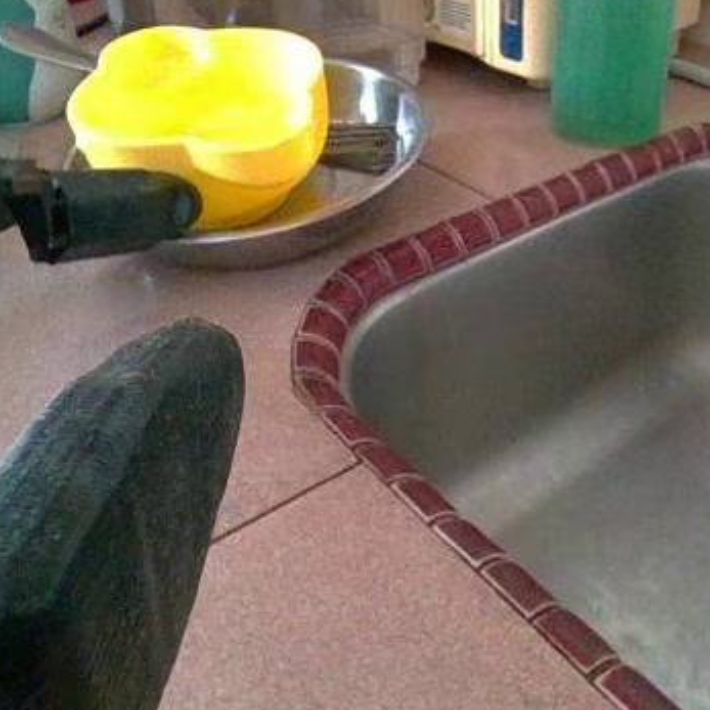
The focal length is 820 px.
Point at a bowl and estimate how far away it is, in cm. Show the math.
Pixel: (205, 109)
Edge pixels: (70, 128), (328, 128)
Size in the image = 328 - 70 = 258 px
Physical size ≈ 10.0 cm
Depth = focal length · physical size / size in the image = 820 · 10.0 / 258 = 31.8 cm
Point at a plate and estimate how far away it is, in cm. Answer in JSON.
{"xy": [365, 160], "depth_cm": 35.8}
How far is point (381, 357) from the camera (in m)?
0.333
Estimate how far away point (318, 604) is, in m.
0.202
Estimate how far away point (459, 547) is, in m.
0.216
